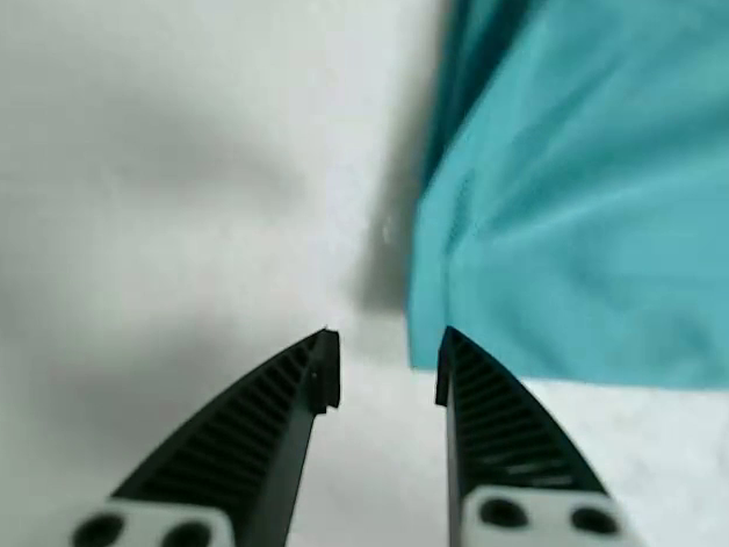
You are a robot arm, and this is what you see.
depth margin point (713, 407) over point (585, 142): 4.5 cm
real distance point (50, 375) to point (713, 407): 24.8 cm
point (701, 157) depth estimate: 15.8 cm
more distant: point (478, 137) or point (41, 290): point (41, 290)
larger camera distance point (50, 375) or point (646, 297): point (50, 375)
